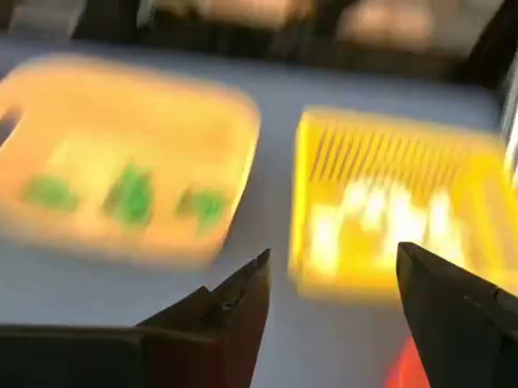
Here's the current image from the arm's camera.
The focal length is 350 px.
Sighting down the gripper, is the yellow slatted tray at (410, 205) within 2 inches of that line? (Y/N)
N.
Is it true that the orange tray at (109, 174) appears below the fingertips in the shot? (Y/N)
N.
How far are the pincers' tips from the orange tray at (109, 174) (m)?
0.20 metres.
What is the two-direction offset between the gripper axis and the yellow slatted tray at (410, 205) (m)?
0.08 metres to the right, then 0.05 metres down.
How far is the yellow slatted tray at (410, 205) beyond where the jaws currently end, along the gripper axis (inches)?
7 inches.
